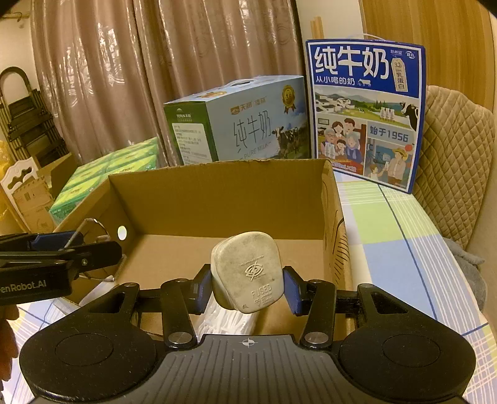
Q1. Does the width of the off-white plug exceed 1 inch? Answer yes or no.
A1. Yes.

Q2. Work out whether the cardboard box located at (x=175, y=212) or the off-white plug is the more distant one.
A2. cardboard box

Q3. I'm wondering how far the cardboard box located at (x=175, y=212) is from the off-white plug located at (x=245, y=261). (Unit: inches)
A3. 9.7

